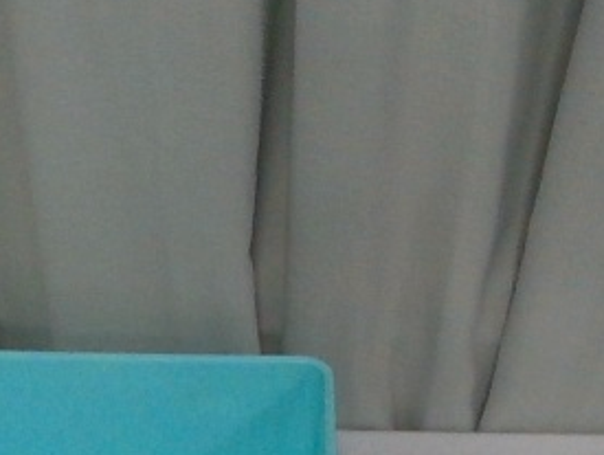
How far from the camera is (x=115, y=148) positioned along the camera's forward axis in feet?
1.295

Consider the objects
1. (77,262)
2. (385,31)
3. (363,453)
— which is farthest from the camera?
(363,453)

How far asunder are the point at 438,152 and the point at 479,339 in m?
0.118

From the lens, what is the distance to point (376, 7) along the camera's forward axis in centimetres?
37.0

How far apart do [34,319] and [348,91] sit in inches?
8.34

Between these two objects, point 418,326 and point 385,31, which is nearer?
point 385,31

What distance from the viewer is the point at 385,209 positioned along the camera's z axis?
1.383 ft

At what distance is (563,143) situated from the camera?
404 millimetres

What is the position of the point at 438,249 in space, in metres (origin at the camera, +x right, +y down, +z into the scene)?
(0.067, 0.011, 0.437)

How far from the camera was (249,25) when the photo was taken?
369 millimetres

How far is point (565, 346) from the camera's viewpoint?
463 mm

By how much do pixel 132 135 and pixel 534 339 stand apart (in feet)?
0.762

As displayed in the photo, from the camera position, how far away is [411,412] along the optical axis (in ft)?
1.637

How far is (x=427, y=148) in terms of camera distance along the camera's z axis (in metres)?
0.407

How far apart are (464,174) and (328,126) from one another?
0.070 metres

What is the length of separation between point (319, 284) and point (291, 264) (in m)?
0.019

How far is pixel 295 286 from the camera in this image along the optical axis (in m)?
0.441

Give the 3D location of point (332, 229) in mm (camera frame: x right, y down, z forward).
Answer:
(15, 2, 423)

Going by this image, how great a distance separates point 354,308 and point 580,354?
0.126 metres

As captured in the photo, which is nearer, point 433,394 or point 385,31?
point 385,31

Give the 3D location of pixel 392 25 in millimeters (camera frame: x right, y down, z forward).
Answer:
(37, -83, 375)

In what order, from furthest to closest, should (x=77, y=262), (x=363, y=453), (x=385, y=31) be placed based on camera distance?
(x=363, y=453)
(x=77, y=262)
(x=385, y=31)
